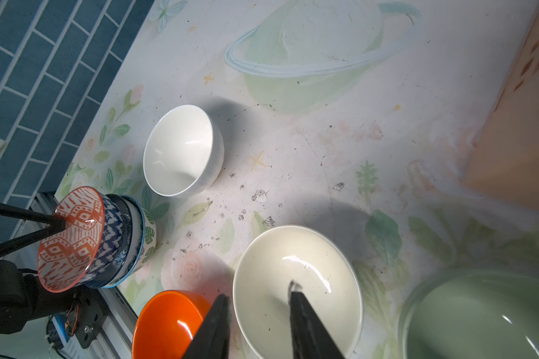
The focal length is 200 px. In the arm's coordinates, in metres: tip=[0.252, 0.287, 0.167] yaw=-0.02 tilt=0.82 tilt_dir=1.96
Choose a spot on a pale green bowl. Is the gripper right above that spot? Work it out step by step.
Pale green bowl: at (468, 317)
Going straight down, the gripper lands at: (307, 269)
Gap right in the picture ≈ 0.136 m
Gap up in the picture ≈ -0.031 m
Picture right, in the arm's axes = (cos(yaw), sin(yaw)) = (cos(-0.02), sin(-0.02)) = (1.000, -0.020)
Picture up, in the arm's axes = (-sin(yaw), cos(yaw)) = (0.020, 1.000)
Move = gap right * picture right + gap up * picture up = 0.136 * (1.000, -0.020) + (-0.031) * (0.020, 1.000) = (0.135, -0.034) m
Goal = tip + move = (0.252, 0.287) + (0.135, -0.034) = (0.387, 0.253) m
Distance to move = sqrt(0.135^2 + (-0.034)^2) = 0.139 m
Lined up (within 0.02 m)? 0.139 >= 0.02, so no
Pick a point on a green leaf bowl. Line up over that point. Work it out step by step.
Green leaf bowl: at (150, 229)
Going straight down, the gripper lands at: (307, 269)
Gap right in the picture ≈ -0.215 m
Gap up in the picture ≈ 0.045 m
Picture right, in the arm's axes = (cos(yaw), sin(yaw)) = (cos(-0.02), sin(-0.02)) = (1.000, -0.020)
Picture up, in the arm's axes = (-sin(yaw), cos(yaw)) = (0.020, 1.000)
Move = gap right * picture right + gap up * picture up = -0.215 * (1.000, -0.020) + 0.045 * (0.020, 1.000) = (-0.214, 0.049) m
Goal = tip + move = (0.252, 0.287) + (-0.214, 0.049) = (0.038, 0.336) m
Distance to move = sqrt((-0.214)^2 + 0.049^2) = 0.220 m
Already lined up (within 0.02 m)? 0.220 >= 0.02, so no
